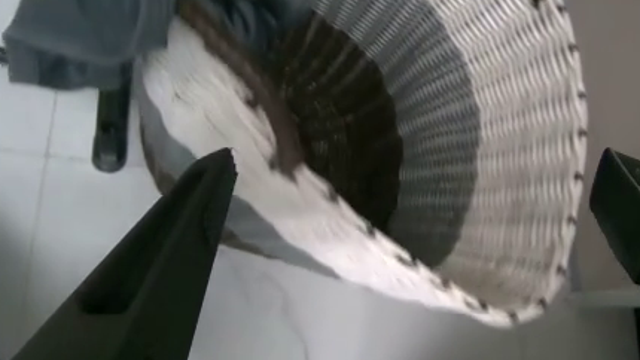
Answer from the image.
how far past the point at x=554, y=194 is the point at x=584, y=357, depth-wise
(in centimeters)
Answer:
53.4 centimetres
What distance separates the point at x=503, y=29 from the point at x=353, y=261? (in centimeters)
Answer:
29.3 centimetres
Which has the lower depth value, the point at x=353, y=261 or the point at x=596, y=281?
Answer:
The point at x=353, y=261
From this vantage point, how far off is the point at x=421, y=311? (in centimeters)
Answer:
83.1 centimetres
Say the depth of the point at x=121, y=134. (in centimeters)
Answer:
67.9 centimetres
